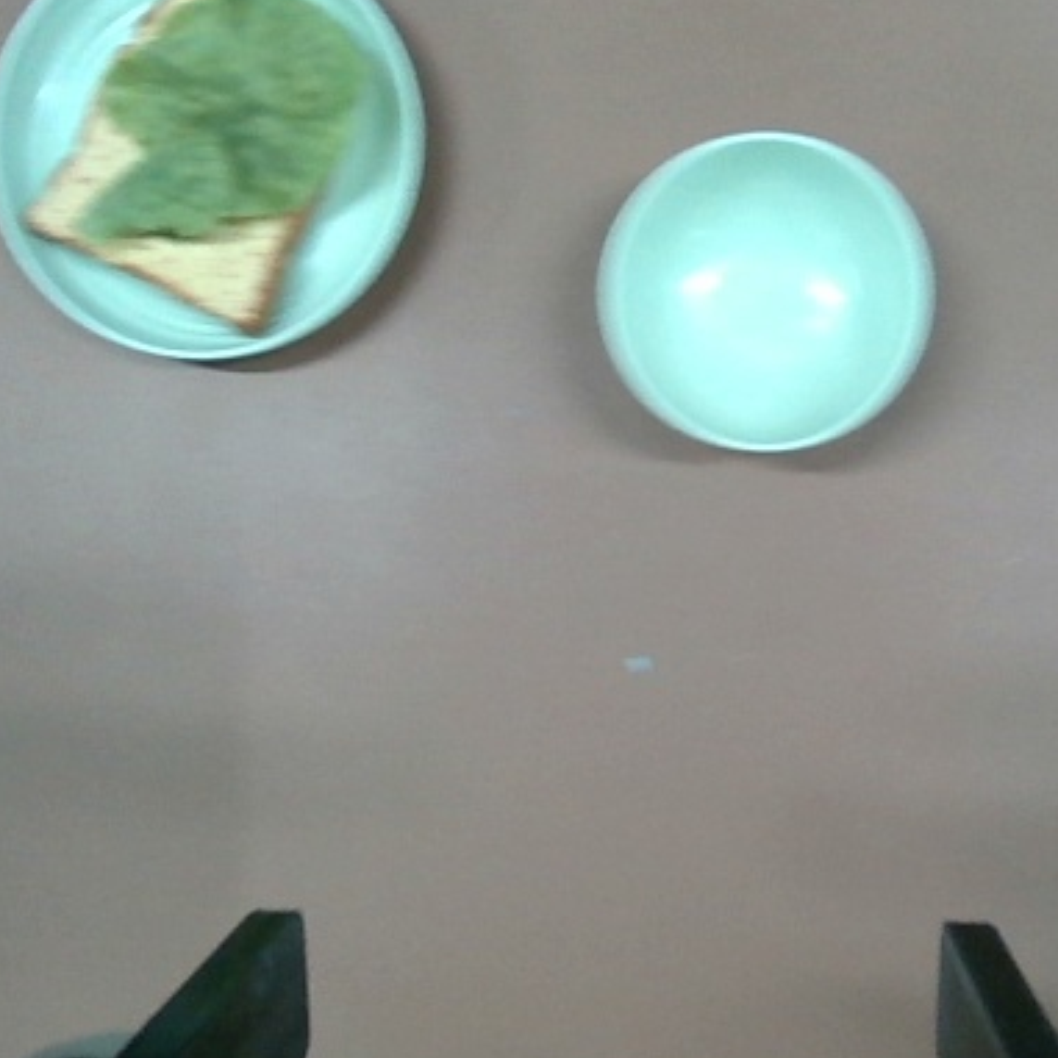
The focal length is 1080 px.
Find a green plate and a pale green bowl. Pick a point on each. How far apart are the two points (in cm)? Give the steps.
Green plate: at (365, 229), depth ≈ 50.1 cm
Pale green bowl: at (767, 292), depth ≈ 49.4 cm
Difference across the image ≈ 19.0 cm
Depth difference = 50.1 - 49.4 = 0.7 cm
Straight-line distance = sqrt(difference across the image^2 + depth difference^2) = sqrt(19.0^2 + 0.7^2) = 19.0 cm
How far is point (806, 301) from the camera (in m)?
0.493
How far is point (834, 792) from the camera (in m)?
0.515
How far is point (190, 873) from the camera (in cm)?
52.1
